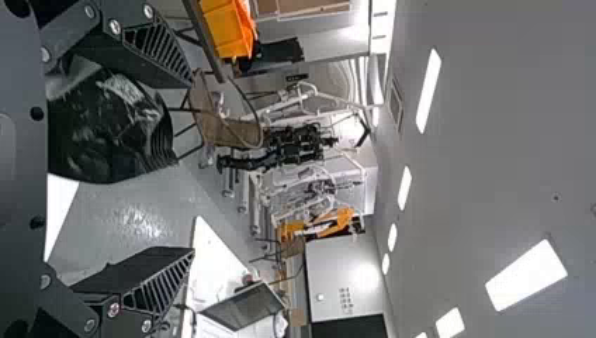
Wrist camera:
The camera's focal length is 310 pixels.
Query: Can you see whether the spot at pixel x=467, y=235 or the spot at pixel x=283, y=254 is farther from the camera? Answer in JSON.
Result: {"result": "spot at pixel x=283, y=254"}
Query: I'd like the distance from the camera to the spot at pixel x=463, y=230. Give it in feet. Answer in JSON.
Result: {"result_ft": 11.8}
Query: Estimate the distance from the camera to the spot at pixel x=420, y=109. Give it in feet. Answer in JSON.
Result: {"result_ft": 14.0}
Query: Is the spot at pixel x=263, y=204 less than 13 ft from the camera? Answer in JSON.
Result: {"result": false}
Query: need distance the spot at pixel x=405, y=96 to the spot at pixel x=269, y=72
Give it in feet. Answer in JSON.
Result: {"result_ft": 7.4}
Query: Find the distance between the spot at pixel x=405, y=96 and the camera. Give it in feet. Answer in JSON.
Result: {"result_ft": 16.2}
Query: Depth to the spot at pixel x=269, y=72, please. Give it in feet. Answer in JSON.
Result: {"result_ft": 16.2}
